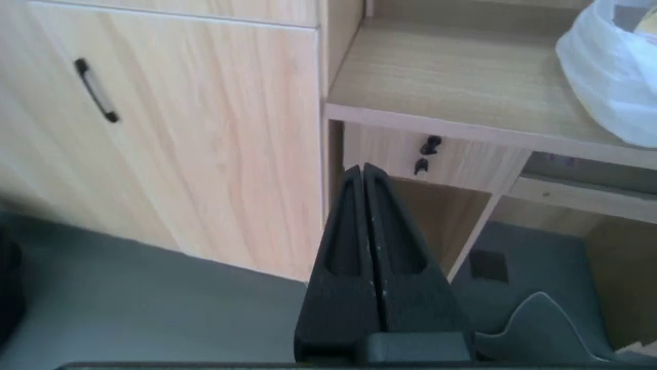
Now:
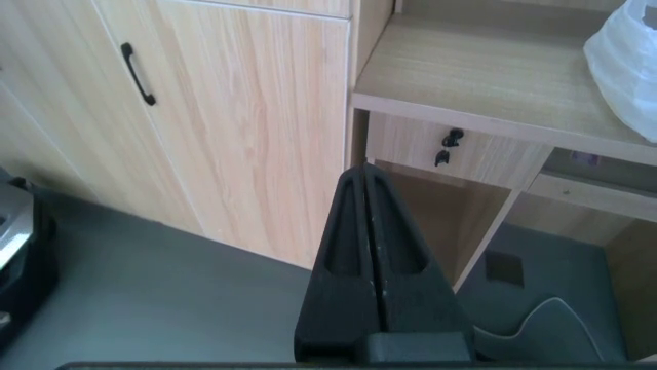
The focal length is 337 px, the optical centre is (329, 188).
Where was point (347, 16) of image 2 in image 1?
[314, 26]
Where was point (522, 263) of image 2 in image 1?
[505, 260]
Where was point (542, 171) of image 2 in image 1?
[522, 174]
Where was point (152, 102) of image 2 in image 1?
[114, 119]
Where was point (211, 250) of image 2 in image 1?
[191, 266]
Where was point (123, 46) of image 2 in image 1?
[77, 62]
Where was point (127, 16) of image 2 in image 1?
[78, 30]
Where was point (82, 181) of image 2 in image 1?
[47, 202]
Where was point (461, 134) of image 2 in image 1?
[439, 141]
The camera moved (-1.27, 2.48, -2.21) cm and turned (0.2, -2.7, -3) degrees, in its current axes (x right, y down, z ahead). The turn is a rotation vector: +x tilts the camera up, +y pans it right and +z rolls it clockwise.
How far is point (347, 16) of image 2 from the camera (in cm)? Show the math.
Same point in image 1: (314, 26)
Lens distortion: small
With the camera's turn undone = (314, 26) rotated by (-0.2, 2.7, 3) degrees = (338, 27)
Shift in y = 27 − 16 = 11 px
Pixels from centre = 27 − 188 = -161 px
Depth = (focal length × move down − pixels from centre × move ahead) ÷ shift = (337 × 2.48 − (-161) × (-2.21)) ÷ 11 = (835.76 − 355.81) ÷ 11 = 479.95 ÷ 11 = 43.6 cm
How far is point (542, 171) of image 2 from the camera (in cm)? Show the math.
Same point in image 1: (522, 174)
Lens distortion: small
With the camera's turn undone = (522, 174) rotated by (-0.2, 2.7, 3) degrees = (544, 186)
Shift in y = 186 − 171 = 15 px
Pixels from centre = 186 − 188 = -2 px
Depth = (focal length × move down − pixels from centre × move ahead) ÷ shift = (337 × 2.48 − (-2) × (-2.21)) ÷ 15 = (835.76 − 4.42) ÷ 15 = 831.34 ÷ 15 = 55.4 cm
